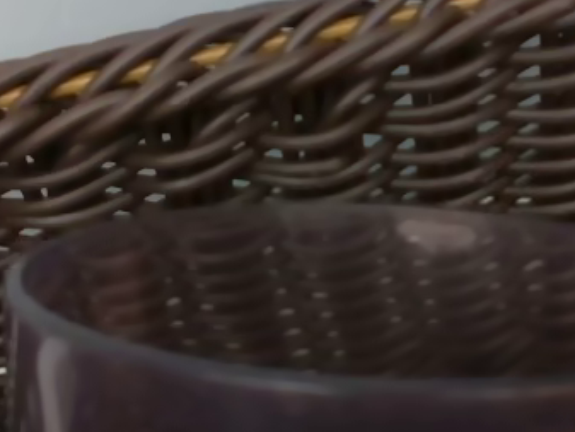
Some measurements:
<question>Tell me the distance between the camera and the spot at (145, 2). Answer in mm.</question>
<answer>266 millimetres</answer>
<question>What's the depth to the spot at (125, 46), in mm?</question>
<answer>182 millimetres</answer>
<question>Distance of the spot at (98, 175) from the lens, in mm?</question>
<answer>191 millimetres</answer>
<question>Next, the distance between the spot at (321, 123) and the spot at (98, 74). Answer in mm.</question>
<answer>42 millimetres</answer>
